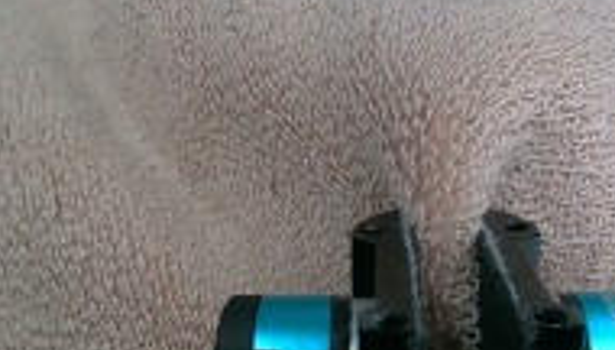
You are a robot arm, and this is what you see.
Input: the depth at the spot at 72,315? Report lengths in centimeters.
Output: 14.7 cm
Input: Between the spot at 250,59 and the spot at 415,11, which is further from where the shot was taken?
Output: the spot at 250,59
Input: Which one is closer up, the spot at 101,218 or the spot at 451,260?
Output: the spot at 451,260
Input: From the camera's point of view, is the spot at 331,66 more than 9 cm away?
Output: yes
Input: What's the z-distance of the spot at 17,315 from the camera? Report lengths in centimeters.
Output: 14.9 cm
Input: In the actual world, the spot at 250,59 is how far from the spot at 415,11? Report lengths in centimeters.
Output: 4.3 cm
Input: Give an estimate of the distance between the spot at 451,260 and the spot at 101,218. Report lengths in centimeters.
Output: 8.2 cm
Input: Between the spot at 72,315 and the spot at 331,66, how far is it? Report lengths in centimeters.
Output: 7.4 cm
